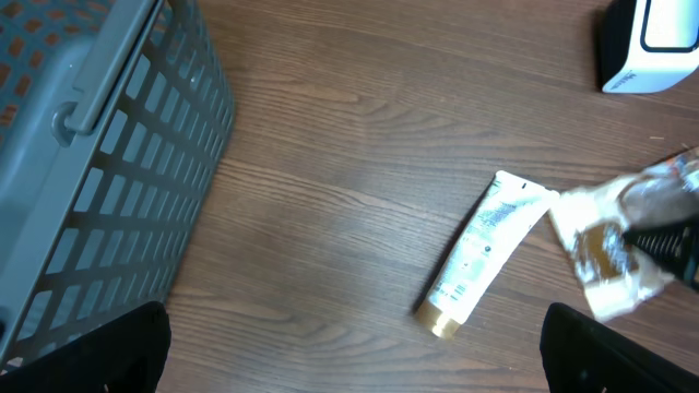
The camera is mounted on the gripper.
* **the tube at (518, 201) z-depth (millimetres):** 410
* **Wrist camera up/down from the tool axis toward the grey plastic lattice basket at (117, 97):** up
* **estimated depth of the grey plastic lattice basket (millimetres):** 190
* **the tube L/R of the gripper:** right
* **the grey plastic lattice basket left/right of gripper:** left
